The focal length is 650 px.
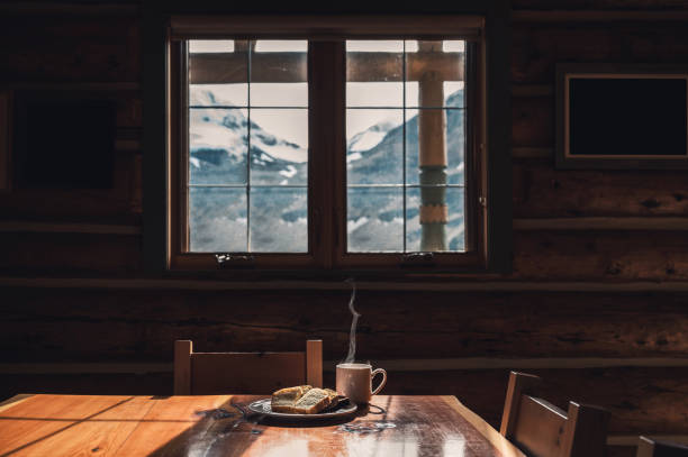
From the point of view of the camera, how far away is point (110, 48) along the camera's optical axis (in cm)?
309

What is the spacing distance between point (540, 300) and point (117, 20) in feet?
7.84

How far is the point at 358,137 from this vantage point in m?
3.17

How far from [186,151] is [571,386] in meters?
2.14

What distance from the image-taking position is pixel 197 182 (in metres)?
3.17

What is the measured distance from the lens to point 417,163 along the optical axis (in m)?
3.19

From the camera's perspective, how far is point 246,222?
3.16 meters

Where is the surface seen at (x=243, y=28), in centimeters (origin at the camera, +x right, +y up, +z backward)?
(-48, 95, -310)

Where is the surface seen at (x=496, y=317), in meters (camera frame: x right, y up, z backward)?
(0.71, -0.42, -3.05)

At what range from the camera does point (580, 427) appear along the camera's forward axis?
3.56ft

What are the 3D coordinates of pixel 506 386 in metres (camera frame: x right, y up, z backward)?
(0.75, -0.73, -3.02)

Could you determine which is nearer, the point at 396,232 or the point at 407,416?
the point at 407,416

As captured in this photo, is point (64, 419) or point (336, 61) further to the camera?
point (336, 61)

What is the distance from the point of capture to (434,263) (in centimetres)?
309

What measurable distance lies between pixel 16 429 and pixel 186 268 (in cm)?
158

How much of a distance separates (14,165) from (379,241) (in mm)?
1764

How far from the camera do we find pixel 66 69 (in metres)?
3.09

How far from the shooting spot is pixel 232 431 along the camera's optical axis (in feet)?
5.00

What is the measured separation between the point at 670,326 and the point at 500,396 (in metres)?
0.87

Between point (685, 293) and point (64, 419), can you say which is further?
point (685, 293)

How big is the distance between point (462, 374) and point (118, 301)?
1636 mm
